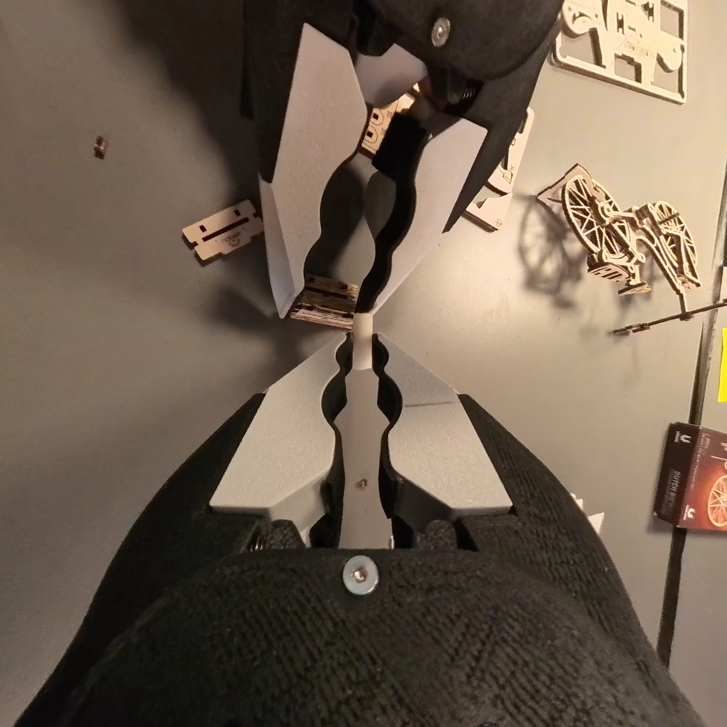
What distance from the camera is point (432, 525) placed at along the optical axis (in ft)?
0.20

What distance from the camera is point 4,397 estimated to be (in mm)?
125

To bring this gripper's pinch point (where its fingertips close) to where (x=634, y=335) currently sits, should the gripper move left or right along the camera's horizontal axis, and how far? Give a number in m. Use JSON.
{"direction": "right", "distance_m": 0.238}

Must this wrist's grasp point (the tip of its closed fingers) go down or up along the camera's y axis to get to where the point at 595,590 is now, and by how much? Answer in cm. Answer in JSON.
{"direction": "down", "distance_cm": 5.2}

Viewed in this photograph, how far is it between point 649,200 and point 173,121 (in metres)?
0.36

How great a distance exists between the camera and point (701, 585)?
0.33 m

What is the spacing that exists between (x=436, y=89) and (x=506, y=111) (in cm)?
2.8

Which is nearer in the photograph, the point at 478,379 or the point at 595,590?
the point at 595,590

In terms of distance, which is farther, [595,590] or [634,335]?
[634,335]

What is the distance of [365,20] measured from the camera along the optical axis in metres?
0.09

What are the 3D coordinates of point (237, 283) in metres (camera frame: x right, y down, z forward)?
(-0.064, -0.040, 0.154)

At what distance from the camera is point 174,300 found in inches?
5.71

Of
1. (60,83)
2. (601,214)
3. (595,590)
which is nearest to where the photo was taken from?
(595,590)

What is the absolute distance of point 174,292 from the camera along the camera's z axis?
0.14 metres

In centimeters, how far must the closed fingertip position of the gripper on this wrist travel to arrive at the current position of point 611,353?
23.5

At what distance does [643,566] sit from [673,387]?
17.1cm

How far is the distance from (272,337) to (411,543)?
0.15 metres

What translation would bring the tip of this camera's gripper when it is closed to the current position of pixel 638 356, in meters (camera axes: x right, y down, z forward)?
(0.244, 0.007, 0.118)

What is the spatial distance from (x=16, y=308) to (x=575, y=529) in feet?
0.67

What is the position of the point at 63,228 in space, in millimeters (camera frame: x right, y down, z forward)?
(-127, -57, 129)

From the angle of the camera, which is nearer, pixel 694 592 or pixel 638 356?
pixel 638 356

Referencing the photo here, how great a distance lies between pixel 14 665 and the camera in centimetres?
13.0

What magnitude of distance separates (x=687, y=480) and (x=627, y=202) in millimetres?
251

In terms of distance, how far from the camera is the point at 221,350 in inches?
6.03

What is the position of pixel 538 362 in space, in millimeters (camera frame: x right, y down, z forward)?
(132, -1, 229)

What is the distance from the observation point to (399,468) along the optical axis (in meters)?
0.07

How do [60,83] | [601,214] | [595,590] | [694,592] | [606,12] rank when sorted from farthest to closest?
[694,592] > [606,12] > [601,214] > [60,83] > [595,590]
